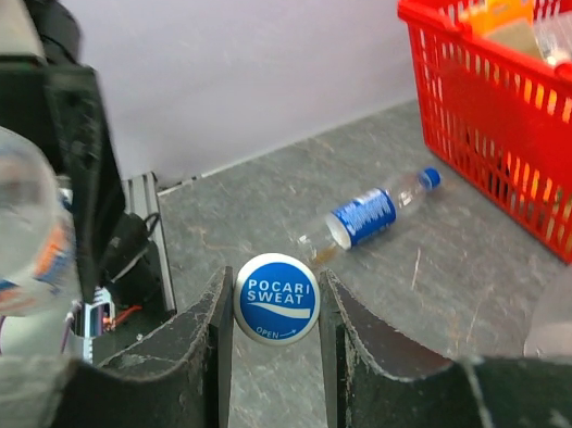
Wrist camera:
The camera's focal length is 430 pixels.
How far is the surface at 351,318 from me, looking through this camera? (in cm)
10.1 cm or so.
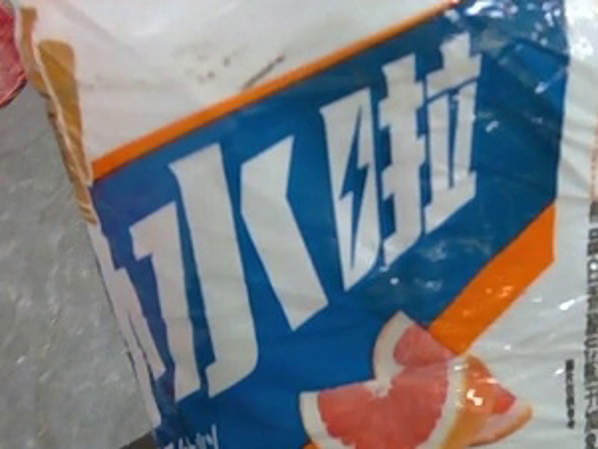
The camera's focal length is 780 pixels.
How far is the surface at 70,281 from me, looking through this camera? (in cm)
39.8 cm or so.
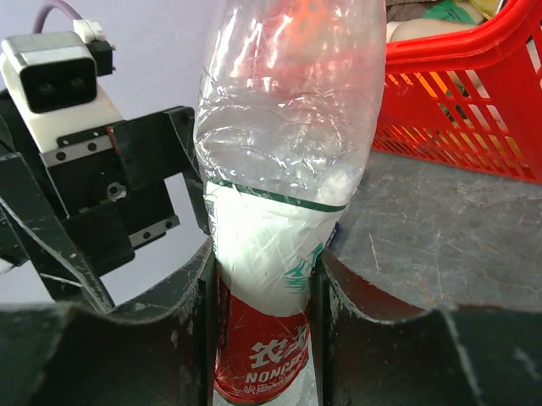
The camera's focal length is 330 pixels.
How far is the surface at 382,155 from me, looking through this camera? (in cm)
54.5 cm or so.
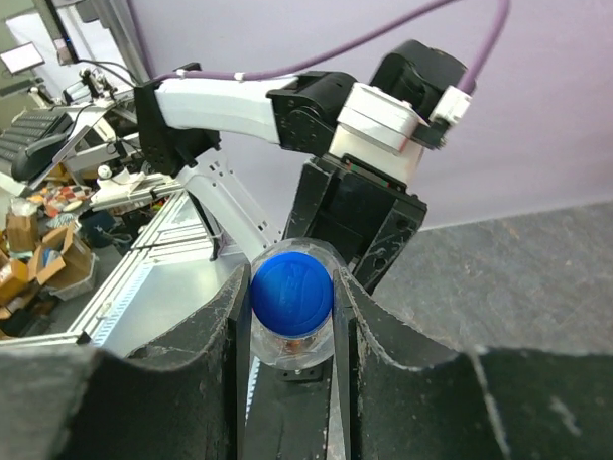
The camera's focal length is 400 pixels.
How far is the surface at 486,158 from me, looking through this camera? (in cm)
77.6 cm or so.
